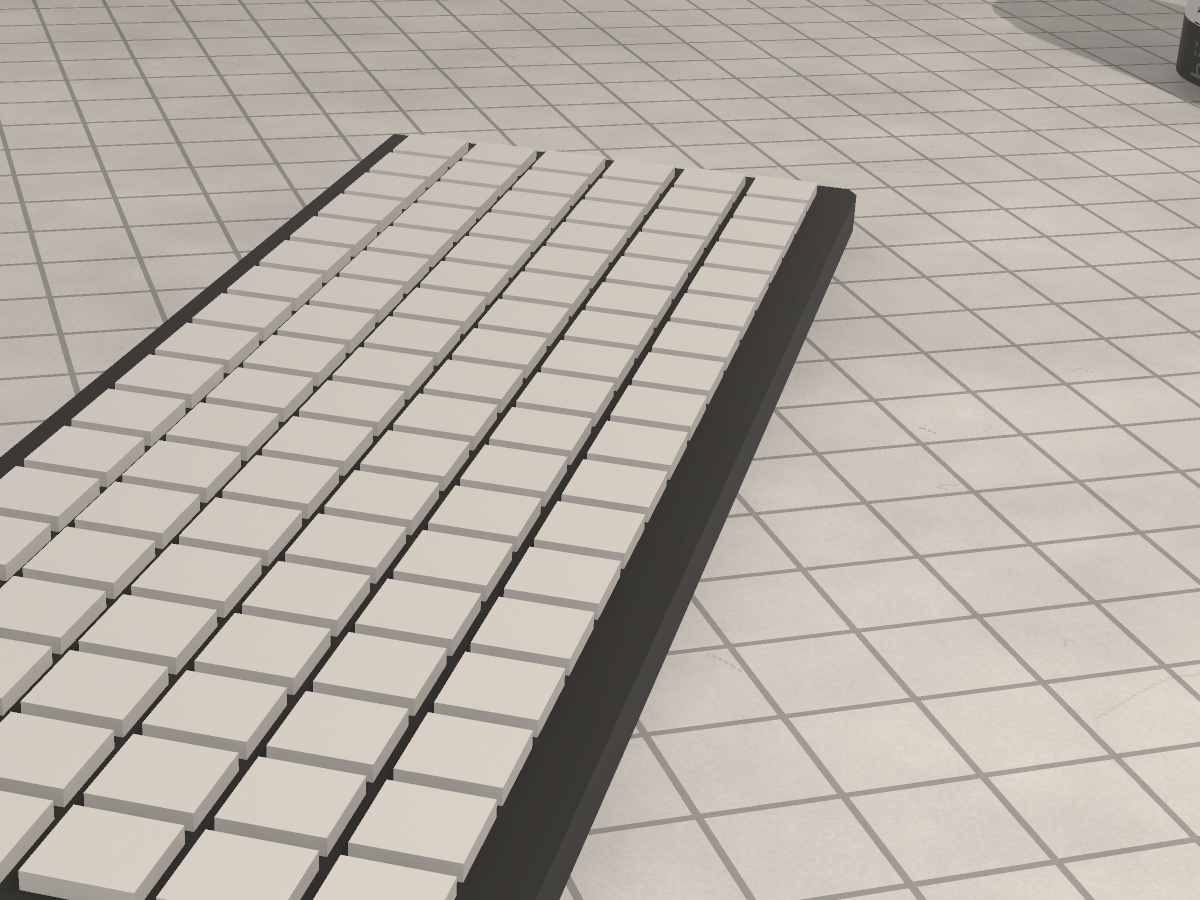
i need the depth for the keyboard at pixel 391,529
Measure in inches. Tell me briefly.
Relative to the camera, the keyboard at pixel 391,529 sits at a depth of 14.9 in.
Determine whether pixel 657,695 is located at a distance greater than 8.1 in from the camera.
yes
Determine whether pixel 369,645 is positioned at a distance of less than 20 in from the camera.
yes
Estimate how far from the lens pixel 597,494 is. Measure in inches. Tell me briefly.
Pixel 597,494 is at a depth of 15.6 in.
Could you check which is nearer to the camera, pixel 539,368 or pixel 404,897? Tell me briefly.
Looking at pixel 539,368 and pixel 404,897, the camera sits closer to pixel 404,897.
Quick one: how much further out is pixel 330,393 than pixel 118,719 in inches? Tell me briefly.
From the viewpoint, pixel 330,393 is farther than pixel 118,719 by approximately 4.4 in.
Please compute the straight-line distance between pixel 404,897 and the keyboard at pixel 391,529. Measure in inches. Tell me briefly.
As the crow flies, pixel 404,897 to the keyboard at pixel 391,529 is 4.2 in.
